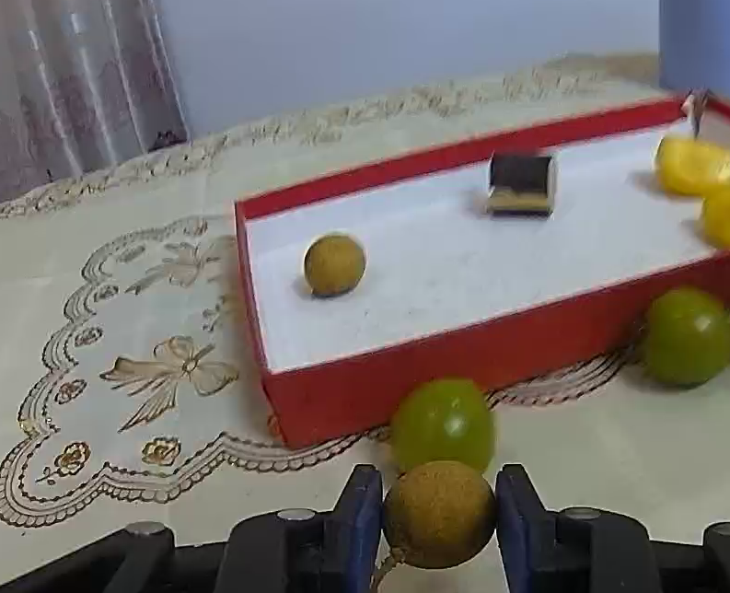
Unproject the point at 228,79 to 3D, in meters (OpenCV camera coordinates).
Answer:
(-0.284, -0.440, 1.344)

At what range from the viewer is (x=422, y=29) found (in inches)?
49.01

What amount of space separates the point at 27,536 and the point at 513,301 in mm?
229

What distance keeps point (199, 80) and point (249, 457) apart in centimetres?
125.5

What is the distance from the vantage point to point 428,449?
205 millimetres

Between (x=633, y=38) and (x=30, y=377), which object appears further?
(x=633, y=38)

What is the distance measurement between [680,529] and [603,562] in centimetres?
11.8

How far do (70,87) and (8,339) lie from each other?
3.092 ft

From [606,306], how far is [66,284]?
34.2 centimetres

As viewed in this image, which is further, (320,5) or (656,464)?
(320,5)

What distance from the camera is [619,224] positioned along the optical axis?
35.2cm

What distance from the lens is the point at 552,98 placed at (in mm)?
593

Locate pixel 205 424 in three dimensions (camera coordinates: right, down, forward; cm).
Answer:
(-6.5, 5.1, 27.1)

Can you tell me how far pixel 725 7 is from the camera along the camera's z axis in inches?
19.14

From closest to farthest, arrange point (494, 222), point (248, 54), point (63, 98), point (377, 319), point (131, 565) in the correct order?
1. point (131, 565)
2. point (377, 319)
3. point (494, 222)
4. point (63, 98)
5. point (248, 54)

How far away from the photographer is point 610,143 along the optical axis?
0.423 m

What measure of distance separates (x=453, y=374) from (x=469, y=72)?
1.141m

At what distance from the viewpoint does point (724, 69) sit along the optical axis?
1.671ft

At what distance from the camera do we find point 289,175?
52.2 cm

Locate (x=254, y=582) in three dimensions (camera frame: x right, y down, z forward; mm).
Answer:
(-15, 36, 82)

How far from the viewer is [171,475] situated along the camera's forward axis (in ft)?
0.812

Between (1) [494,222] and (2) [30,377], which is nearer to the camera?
(2) [30,377]

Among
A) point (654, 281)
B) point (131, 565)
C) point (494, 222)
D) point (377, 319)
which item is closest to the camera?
point (131, 565)
